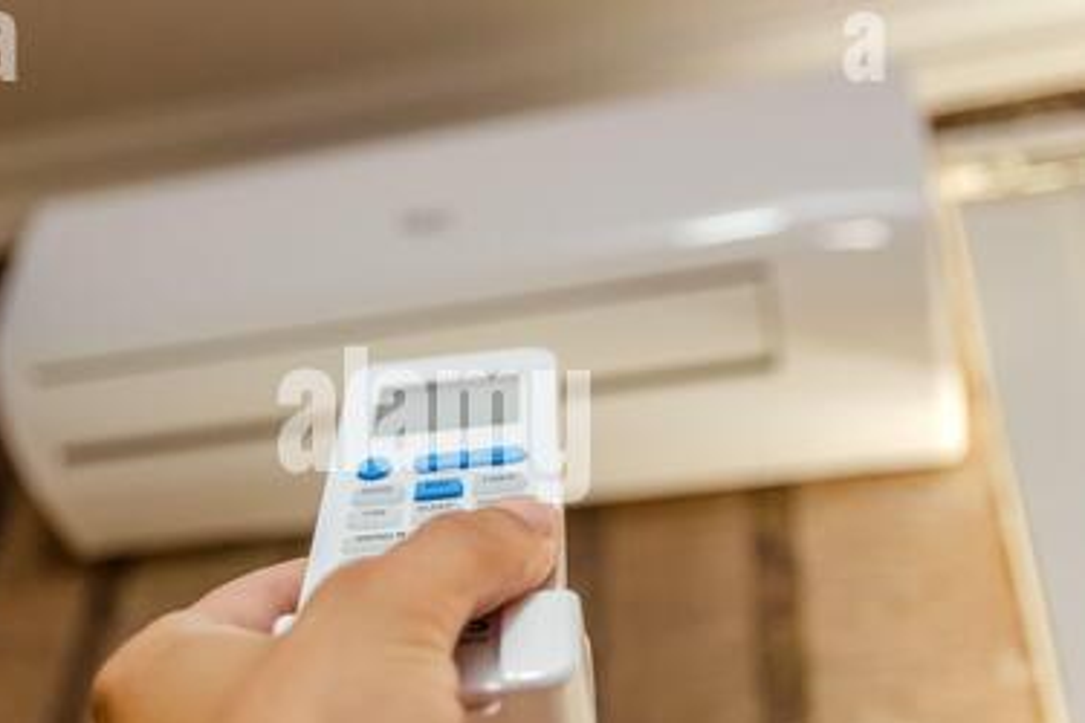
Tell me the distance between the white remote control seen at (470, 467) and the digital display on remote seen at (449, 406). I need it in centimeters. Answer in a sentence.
The direct distance between the white remote control seen at (470, 467) and the digital display on remote seen at (449, 406) works out to 2.0 centimeters.
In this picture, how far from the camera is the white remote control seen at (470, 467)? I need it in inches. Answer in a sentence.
The camera is separated from the white remote control seen at (470, 467) by 22.7 inches.
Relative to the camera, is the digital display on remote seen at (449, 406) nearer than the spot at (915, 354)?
Yes
